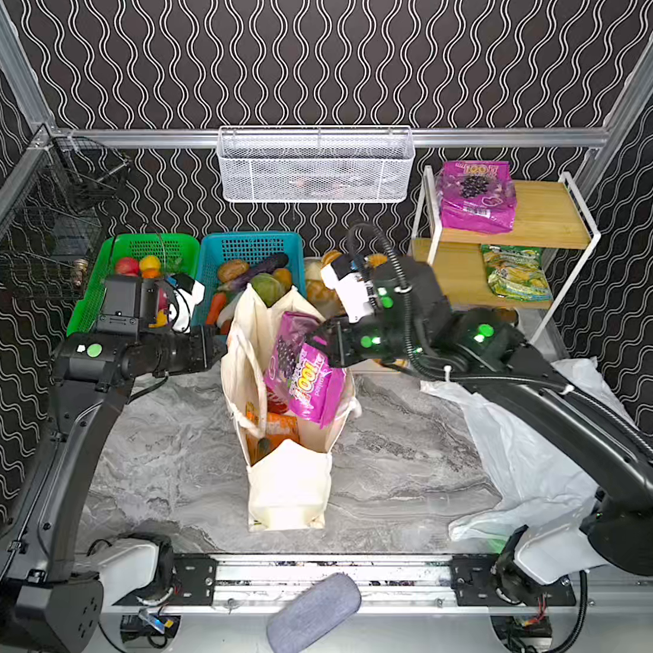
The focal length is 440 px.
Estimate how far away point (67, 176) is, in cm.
98.4
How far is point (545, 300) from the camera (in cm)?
94.4
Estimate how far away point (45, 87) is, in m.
0.88
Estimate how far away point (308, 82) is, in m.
0.90
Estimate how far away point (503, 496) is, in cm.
84.4
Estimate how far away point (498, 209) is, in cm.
79.6
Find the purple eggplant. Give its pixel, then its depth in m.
(279, 260), 1.160 m
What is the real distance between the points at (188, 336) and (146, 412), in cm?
42.6
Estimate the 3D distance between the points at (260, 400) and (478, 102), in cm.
75.7
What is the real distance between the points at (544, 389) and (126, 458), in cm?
78.1
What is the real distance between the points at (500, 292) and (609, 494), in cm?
57.4
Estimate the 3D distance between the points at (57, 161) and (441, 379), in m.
0.91
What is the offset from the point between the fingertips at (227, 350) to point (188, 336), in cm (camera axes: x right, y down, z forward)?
-4.1, -2.7, -9.0
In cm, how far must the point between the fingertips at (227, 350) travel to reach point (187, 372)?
10.3
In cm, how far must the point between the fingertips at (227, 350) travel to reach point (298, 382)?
13.4
